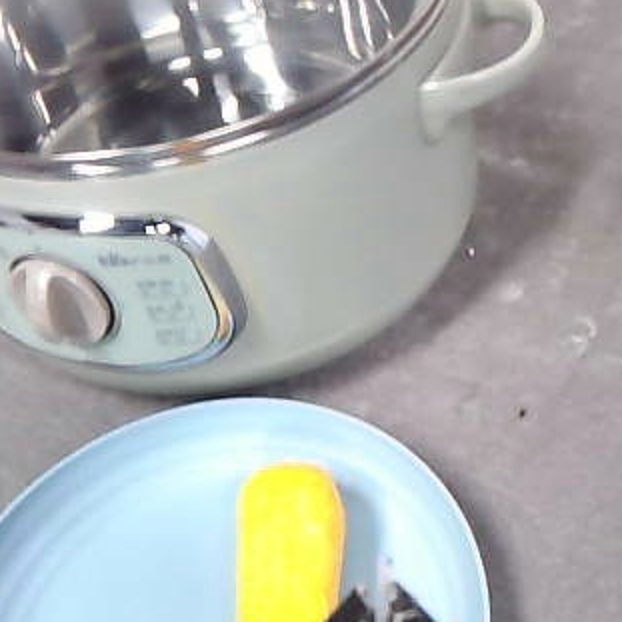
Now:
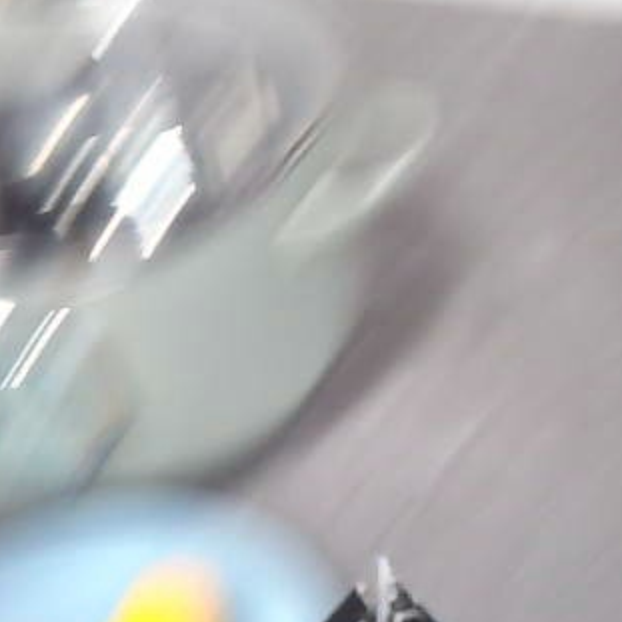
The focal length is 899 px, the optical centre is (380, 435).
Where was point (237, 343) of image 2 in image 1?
[367, 233]
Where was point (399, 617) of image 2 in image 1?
on the gripper
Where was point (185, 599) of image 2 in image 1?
[308, 486]
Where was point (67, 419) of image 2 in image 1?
[200, 304]
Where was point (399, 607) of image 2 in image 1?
on the gripper
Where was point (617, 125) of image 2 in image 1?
out of view
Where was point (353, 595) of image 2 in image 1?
on the gripper
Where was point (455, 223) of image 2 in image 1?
[587, 113]
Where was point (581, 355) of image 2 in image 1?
out of view
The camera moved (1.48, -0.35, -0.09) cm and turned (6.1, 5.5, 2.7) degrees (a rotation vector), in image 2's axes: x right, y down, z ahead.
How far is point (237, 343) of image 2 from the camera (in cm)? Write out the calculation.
Same point in image 1: (367, 233)
Lens distortion: small
With the camera's turn undone = (367, 233) rotated by (-6.1, -5.5, -2.7) degrees = (274, 333)
Parallax in x = 274 − 237 = 37 px
Pixels from centre = 274 − 380 = -106 px
Depth = (focal length × move right − pixels from centre × move ahead) / parallax = (899 × 1.48 − (-106) × (-0.09)) / 37 = (1330.52 − 9.54) / 37 = 1320.98 / 37 = 35.7 cm
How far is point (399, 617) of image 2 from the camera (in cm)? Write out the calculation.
Same point in image 1: it moves with the camera, so can't triangulate
Depth by eye ≈ 11.6 cm
